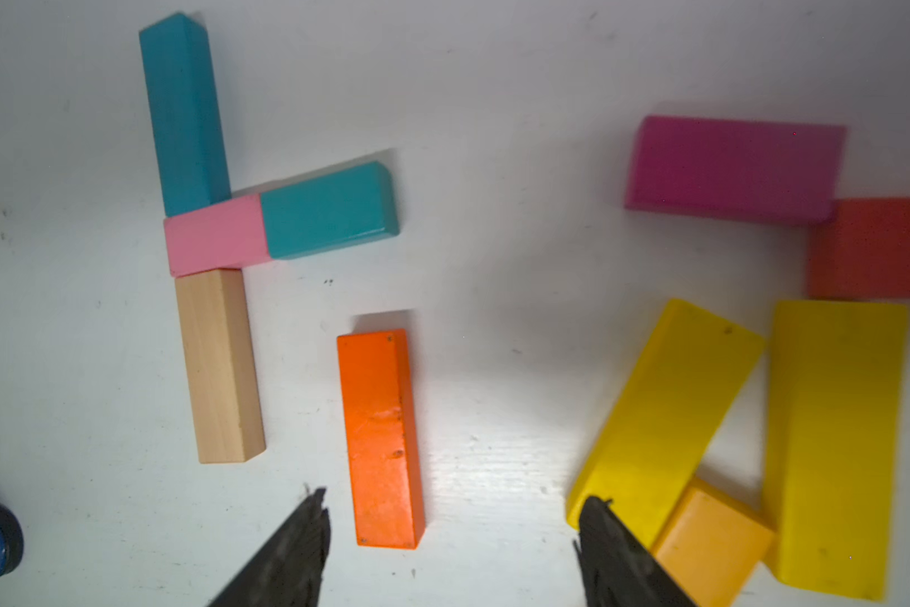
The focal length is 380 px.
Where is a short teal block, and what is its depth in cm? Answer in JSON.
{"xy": [328, 213], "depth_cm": 16.3}
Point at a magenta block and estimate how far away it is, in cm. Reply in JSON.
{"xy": [745, 171], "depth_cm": 12.5}
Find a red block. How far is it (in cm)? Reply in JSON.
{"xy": [863, 245], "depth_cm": 12.0}
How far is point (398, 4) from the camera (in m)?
0.166
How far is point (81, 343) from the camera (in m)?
0.221
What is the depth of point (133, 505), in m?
0.216
